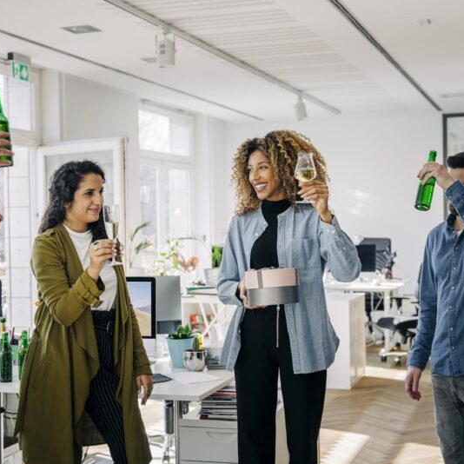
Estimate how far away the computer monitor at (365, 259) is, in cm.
799.2
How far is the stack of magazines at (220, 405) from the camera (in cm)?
325.4
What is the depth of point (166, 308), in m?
3.734
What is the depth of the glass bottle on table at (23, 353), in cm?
333.4
